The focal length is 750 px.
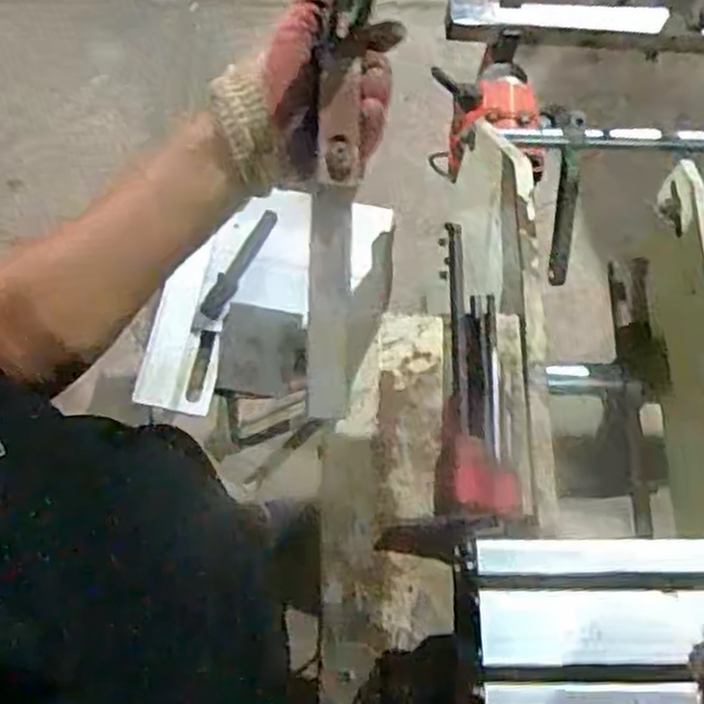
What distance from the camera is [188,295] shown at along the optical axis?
105.5 centimetres

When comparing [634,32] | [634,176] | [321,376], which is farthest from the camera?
[634,176]

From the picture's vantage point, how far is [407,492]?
48.8cm

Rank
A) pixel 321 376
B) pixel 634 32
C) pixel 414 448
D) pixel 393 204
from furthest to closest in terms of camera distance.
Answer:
pixel 393 204
pixel 634 32
pixel 414 448
pixel 321 376

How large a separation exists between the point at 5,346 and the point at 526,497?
0.34m

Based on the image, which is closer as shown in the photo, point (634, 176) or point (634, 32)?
point (634, 32)

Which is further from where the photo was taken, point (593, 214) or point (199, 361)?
point (593, 214)

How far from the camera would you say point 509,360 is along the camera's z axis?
0.52 meters

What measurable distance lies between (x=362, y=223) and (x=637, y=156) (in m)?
0.78

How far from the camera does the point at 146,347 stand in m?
1.03

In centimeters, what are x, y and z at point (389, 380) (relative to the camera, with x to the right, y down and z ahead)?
(2.6, 2.0, 51.7)

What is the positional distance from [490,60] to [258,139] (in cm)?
47.9

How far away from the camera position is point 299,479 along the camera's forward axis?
4.929ft

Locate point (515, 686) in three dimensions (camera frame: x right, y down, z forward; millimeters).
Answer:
(73, 150, 335)

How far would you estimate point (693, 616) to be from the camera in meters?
0.34

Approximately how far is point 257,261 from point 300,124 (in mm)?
602

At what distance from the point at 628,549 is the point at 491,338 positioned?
19.5cm

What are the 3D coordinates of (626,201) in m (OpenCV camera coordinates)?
(0.585, -0.321, 1.596)

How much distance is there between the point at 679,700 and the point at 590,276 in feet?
4.67

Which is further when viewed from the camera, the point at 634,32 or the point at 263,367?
the point at 263,367

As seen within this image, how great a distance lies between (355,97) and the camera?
0.47 metres

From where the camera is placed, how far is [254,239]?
1069 millimetres

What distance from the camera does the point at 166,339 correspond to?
3.375 feet
